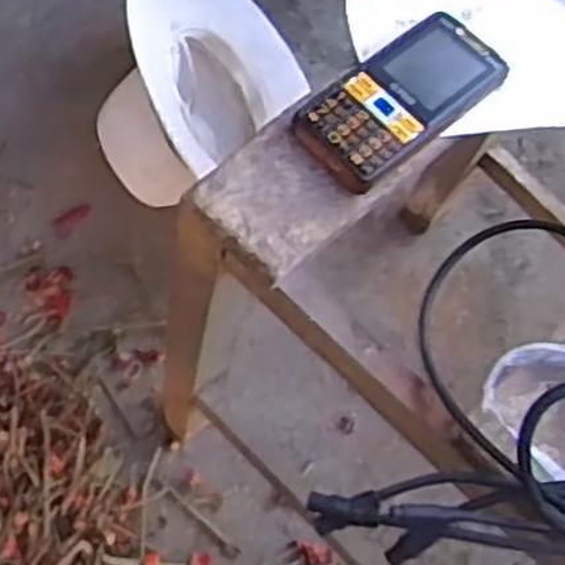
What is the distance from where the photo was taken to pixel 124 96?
875 millimetres

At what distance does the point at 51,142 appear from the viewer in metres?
0.994

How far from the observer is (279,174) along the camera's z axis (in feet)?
1.625

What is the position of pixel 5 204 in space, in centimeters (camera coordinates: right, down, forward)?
(-29.0, -8.1, 92.1)

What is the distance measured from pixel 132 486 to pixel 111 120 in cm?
34.4

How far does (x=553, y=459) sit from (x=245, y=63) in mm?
621

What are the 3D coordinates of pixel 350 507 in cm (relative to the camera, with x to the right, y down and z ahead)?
(2.9, 10.0, 43.9)

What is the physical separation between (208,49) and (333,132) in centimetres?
49.2

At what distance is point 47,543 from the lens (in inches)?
30.18

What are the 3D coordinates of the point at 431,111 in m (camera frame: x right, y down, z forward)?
(0.081, -0.095, 0.500)

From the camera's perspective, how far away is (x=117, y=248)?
36.84 inches

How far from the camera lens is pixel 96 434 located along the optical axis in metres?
0.828

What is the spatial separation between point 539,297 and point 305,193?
1.863 feet

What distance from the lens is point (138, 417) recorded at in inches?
33.92

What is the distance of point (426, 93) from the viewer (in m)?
0.505

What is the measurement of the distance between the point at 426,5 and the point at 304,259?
190 millimetres

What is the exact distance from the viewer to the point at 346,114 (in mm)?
492

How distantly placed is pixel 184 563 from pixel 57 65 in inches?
22.79

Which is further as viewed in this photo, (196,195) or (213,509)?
(213,509)
